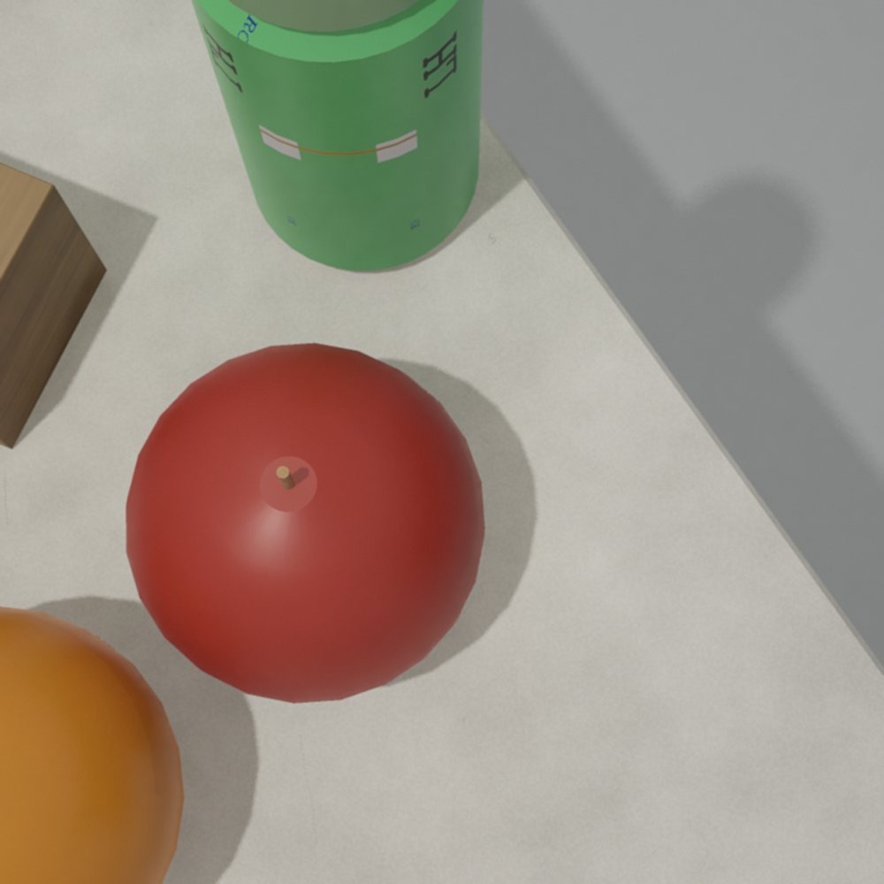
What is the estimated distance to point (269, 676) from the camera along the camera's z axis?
315mm

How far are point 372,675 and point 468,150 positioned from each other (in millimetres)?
130

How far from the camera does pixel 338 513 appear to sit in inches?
11.93

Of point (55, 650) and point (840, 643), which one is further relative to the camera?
point (840, 643)

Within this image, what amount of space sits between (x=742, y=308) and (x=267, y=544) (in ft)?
2.63

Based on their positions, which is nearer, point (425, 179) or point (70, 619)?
point (425, 179)

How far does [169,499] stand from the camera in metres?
0.31

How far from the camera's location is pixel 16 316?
0.35 meters

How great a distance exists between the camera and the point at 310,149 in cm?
32.3

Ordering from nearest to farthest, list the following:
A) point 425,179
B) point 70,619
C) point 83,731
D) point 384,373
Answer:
point 83,731
point 384,373
point 425,179
point 70,619

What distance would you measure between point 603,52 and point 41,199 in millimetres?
828

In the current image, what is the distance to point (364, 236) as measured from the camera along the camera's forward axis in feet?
1.21

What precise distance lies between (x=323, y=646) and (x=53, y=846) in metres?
0.07

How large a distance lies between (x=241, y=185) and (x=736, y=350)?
2.281ft

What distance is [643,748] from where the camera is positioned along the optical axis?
1.190ft

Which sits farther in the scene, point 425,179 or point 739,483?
point 739,483

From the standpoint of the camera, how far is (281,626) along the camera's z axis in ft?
1.00

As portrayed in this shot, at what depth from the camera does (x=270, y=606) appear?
303 mm

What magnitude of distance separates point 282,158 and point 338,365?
0.164 feet

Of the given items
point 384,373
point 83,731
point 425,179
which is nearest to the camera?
point 83,731

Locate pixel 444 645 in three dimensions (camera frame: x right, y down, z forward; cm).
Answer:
(0.1, 5.1, 37.0)

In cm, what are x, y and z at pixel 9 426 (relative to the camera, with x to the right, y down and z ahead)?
(-11.0, -0.4, 37.6)

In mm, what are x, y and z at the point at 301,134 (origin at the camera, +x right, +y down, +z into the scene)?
(-30, -66, 316)
